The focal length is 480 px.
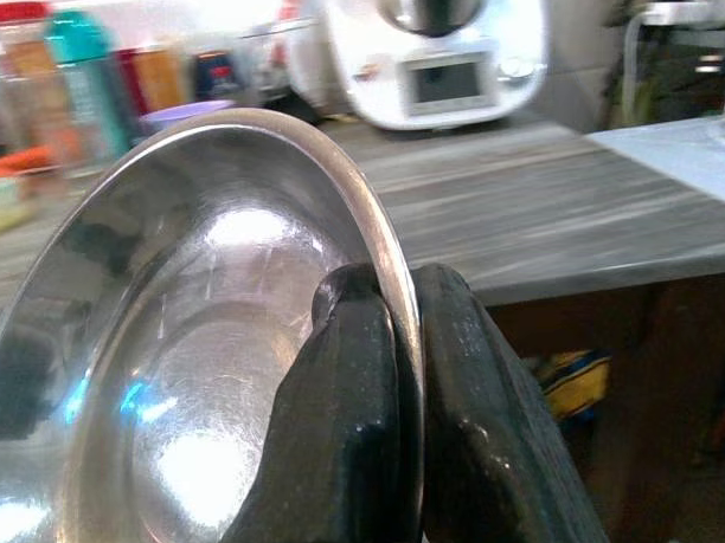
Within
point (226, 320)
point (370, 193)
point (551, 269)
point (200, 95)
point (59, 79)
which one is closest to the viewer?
point (370, 193)

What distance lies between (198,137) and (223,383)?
7.1 cm

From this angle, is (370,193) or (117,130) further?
(117,130)

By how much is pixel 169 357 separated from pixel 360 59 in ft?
1.95

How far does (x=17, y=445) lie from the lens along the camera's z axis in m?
0.16

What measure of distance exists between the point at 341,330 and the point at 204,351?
0.317 ft

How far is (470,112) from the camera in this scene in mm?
632

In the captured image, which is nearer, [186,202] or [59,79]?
[186,202]

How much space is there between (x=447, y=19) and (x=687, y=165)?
14.39 inches

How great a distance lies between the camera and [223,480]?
13.1cm

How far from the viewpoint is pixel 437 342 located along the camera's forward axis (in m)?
0.07

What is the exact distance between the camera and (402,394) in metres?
0.07

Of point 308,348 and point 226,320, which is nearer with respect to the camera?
point 308,348

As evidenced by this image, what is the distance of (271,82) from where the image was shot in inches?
33.32

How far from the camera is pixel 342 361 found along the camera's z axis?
0.216 ft

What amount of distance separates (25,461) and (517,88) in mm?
643

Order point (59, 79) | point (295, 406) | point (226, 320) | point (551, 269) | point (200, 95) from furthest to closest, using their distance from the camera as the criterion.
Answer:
point (200, 95) → point (59, 79) → point (551, 269) → point (226, 320) → point (295, 406)

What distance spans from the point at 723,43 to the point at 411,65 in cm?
41.3

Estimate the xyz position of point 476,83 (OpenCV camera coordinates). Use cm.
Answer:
(15.3, -25.2, 63.6)

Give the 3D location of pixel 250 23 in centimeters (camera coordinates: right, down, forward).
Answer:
(-20.2, -45.1, 86.5)

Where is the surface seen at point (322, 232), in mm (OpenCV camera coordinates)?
(-11, -11, 131)

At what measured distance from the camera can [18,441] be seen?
0.523ft

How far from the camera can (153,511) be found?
5.70 inches
